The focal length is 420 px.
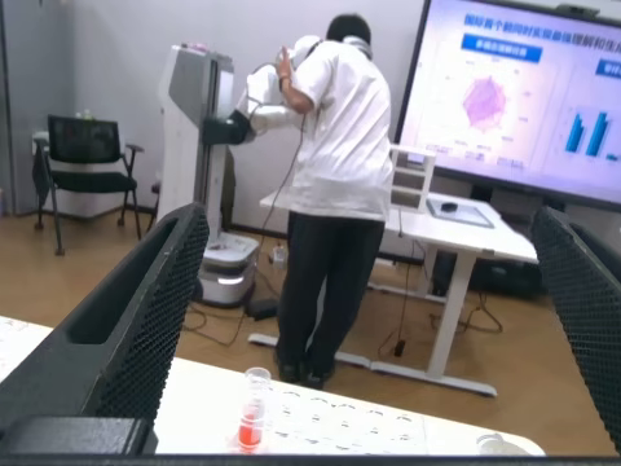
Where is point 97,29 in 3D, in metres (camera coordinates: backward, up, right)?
(-3.386, 1.591, -1.654)

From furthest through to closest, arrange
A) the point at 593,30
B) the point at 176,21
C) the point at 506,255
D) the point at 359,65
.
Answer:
the point at 176,21 → the point at 593,30 → the point at 506,255 → the point at 359,65

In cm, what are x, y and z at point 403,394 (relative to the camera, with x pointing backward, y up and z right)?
(-182.3, -71.3, 41.2)

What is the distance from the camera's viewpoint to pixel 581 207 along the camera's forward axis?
3.10 meters

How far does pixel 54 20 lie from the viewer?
10.522ft

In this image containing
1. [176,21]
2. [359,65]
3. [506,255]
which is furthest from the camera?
[176,21]

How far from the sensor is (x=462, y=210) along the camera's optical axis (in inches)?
89.14

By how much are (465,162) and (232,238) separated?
1.65 m

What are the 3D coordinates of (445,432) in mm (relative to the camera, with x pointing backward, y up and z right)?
(-604, -296, 201)

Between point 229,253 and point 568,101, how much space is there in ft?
7.70

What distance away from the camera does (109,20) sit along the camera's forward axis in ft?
11.00

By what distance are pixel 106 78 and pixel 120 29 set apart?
1.313ft

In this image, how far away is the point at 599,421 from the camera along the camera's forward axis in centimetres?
179.6

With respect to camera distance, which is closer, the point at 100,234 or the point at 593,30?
the point at 593,30

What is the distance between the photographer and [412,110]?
9.320 feet

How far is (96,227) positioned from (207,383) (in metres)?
2.98

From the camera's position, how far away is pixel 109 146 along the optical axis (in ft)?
10.39

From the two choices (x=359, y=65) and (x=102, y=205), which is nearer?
(x=359, y=65)

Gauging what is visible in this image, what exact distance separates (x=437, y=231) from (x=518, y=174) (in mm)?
1409

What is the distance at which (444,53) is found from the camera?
8.879ft

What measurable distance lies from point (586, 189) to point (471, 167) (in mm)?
789

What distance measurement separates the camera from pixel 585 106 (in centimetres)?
260.3

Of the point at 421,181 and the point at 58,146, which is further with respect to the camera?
the point at 58,146
